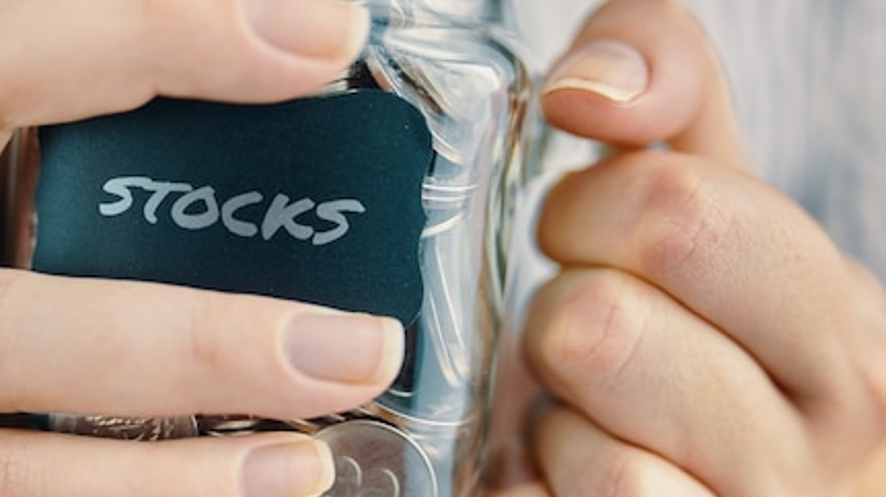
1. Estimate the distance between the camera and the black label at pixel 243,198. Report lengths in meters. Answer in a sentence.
The camera is separated from the black label at pixel 243,198 by 0.271m.
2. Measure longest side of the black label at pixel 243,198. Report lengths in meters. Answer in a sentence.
The estimated length of the black label at pixel 243,198 is 0.053m.
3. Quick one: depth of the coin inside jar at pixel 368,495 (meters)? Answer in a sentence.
The scene depth at the coin inside jar at pixel 368,495 is 0.287m.
